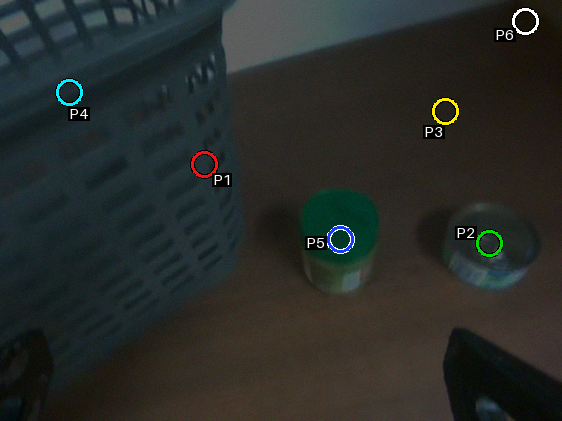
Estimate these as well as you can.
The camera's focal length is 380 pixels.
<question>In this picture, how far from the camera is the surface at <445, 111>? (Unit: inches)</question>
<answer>approximately 20.2 inches</answer>
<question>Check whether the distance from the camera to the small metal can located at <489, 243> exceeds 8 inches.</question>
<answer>yes</answer>
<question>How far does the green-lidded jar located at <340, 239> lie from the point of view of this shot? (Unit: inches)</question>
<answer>approximately 12.5 inches</answer>
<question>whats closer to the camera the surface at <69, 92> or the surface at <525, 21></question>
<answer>the surface at <69, 92></answer>
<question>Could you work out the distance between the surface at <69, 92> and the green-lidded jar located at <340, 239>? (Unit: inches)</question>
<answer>approximately 8.9 inches</answer>
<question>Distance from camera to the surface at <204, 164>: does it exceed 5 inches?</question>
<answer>yes</answer>
